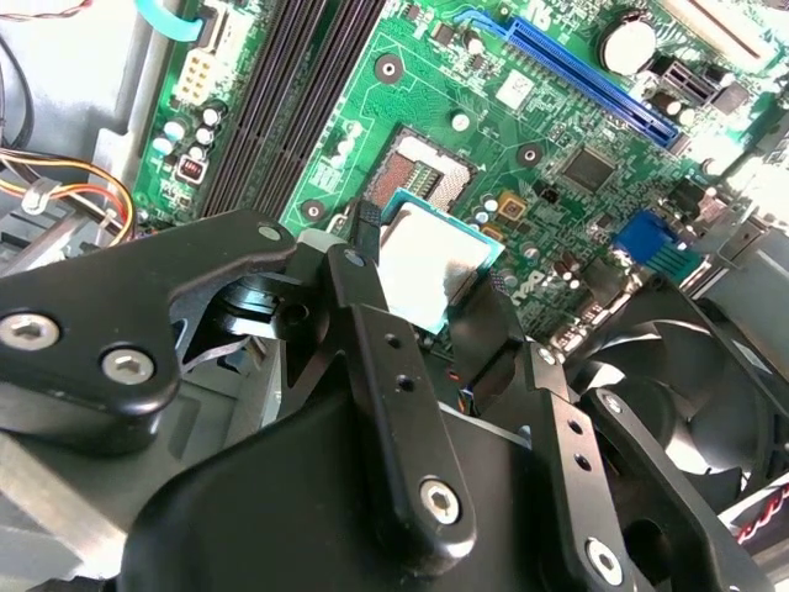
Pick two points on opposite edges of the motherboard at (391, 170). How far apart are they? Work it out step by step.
Physical size: about 28.3 cm
Endpoints: (141, 170), (737, 170)
Size in pixels = 737 - 141 = 596 px
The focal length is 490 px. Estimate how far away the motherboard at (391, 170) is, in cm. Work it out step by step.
Distance = focal length * physical size / size in pixels = 490 * 28.3 / 596 = 23.3 cm
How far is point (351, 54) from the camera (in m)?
0.196
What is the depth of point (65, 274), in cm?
7.1
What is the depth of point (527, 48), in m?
0.191
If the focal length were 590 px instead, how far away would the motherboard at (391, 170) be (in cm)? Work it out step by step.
Distance = focal length * physical size / size in pixels = 590 * 28.3 / 596 = 28.0 cm
